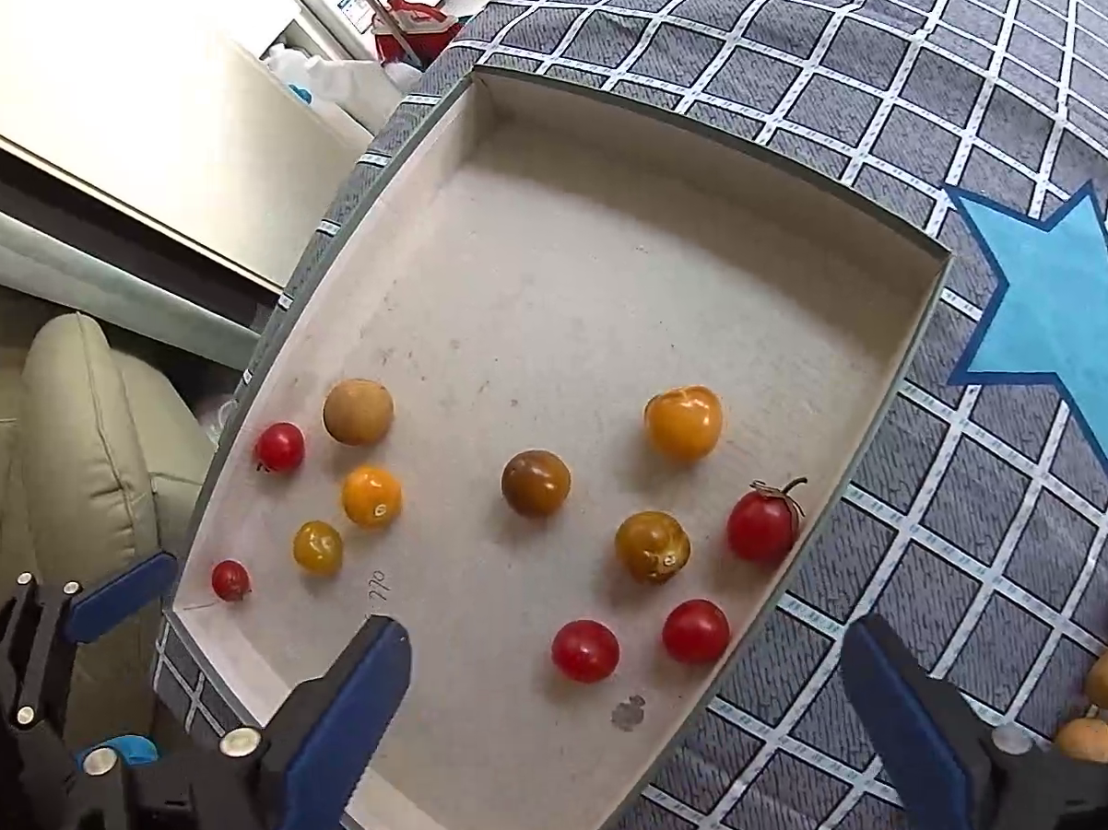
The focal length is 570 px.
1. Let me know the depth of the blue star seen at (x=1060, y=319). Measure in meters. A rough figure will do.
Somewhere near 0.17 m.
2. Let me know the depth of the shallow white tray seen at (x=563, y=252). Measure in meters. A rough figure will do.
Somewhere near 0.21 m.
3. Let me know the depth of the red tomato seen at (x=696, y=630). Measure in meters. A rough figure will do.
Somewhere near 0.17 m.
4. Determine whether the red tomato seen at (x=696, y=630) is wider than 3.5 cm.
no
